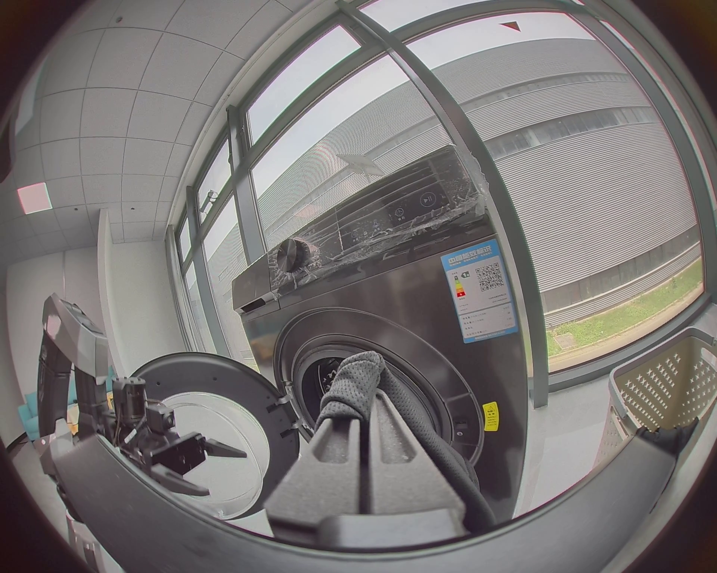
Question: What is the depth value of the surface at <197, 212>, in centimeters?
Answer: 218.6

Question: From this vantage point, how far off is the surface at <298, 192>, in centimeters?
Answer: 118.5

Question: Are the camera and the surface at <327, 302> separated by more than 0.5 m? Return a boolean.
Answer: False

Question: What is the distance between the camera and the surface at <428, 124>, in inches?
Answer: 28.4

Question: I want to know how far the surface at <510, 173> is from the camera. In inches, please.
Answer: 23.4

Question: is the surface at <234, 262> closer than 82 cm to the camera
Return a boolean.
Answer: False

